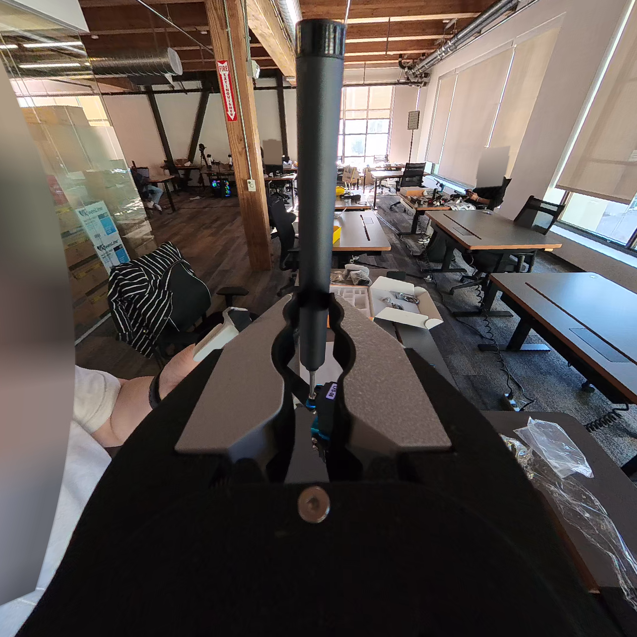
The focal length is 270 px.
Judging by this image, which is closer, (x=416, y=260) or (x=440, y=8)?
(x=416, y=260)

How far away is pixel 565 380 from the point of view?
2.00 metres

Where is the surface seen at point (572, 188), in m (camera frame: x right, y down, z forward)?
(3.382, -1.736, 3.563)

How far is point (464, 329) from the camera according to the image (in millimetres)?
2535

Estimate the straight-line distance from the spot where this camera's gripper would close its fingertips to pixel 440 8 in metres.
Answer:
6.89

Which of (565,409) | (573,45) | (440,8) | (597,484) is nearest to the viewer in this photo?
(597,484)

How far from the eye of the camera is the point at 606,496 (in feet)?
1.41

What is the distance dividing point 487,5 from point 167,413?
716.8cm

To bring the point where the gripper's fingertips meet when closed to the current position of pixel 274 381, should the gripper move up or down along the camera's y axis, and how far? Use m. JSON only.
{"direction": "down", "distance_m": 0.032}

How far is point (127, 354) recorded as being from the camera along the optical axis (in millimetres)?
2357

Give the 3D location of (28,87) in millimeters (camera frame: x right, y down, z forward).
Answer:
(-2262, -1804, 2083)

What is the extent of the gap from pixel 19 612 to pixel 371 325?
1.397 feet

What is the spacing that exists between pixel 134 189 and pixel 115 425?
378.5 centimetres

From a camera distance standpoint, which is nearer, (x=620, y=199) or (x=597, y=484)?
(x=597, y=484)

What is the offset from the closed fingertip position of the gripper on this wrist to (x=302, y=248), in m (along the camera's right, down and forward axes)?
(-0.006, -0.020, -0.025)

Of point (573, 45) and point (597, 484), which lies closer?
point (597, 484)

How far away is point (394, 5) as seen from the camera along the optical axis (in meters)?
4.35

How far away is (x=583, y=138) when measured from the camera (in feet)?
11.16

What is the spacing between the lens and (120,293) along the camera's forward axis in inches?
56.70

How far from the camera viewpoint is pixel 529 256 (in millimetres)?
2543

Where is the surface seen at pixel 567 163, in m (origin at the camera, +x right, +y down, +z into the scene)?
(3.376, -2.107, 3.624)

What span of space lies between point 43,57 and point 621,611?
4.10 m

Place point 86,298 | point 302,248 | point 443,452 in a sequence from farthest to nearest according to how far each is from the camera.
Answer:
point 86,298, point 302,248, point 443,452

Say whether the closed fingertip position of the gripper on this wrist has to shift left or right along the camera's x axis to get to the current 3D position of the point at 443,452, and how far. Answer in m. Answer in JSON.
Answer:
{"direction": "right", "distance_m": 0.031}

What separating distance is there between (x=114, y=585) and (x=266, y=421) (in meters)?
0.04

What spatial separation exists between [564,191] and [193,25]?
254.13 inches

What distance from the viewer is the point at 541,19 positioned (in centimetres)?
385.2
